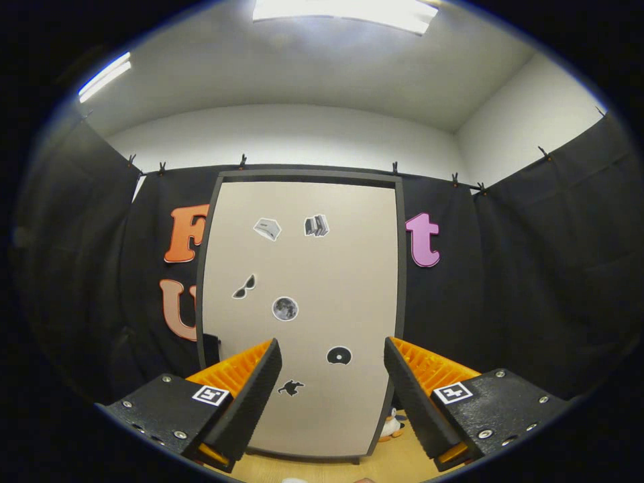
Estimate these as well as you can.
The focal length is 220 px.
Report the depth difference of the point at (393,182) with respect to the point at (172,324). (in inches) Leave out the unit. -14.0
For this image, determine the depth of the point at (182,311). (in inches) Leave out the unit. 29.8
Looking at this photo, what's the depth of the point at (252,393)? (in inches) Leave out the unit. 2.9
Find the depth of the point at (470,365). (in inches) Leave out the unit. 30.4
